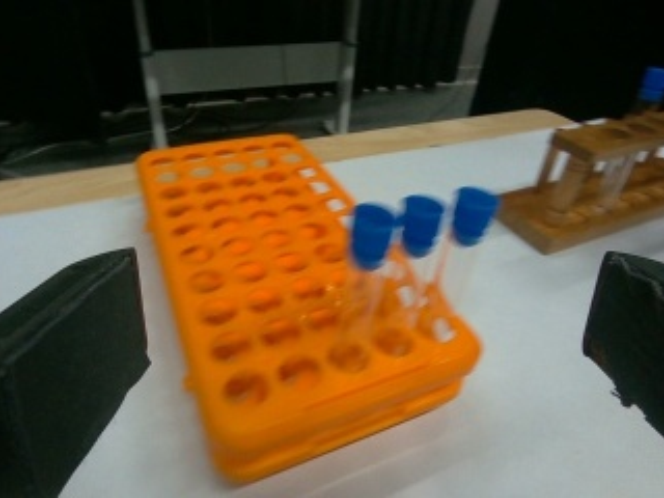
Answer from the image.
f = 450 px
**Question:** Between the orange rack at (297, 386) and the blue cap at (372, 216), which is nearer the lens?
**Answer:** blue cap

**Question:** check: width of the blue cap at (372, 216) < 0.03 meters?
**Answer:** Yes.

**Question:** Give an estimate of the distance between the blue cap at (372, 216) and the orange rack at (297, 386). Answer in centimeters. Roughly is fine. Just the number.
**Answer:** 8

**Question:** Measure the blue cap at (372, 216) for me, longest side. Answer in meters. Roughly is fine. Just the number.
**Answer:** 0.02

